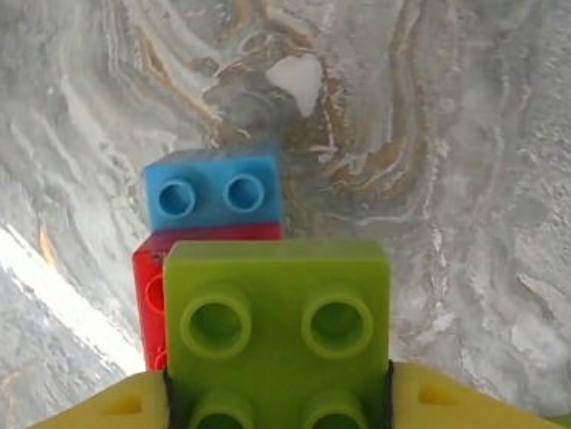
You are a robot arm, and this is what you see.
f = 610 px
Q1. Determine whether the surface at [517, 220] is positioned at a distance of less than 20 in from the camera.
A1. Yes

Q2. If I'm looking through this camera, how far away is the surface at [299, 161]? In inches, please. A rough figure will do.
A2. I'd say 9 in.

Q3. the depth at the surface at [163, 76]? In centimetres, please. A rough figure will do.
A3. Roughly 21 cm.

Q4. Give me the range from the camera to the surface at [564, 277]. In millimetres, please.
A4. Approximately 228 mm.

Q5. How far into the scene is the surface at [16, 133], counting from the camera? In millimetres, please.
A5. It's 217 mm away.

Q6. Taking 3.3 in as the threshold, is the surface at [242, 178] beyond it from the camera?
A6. Yes

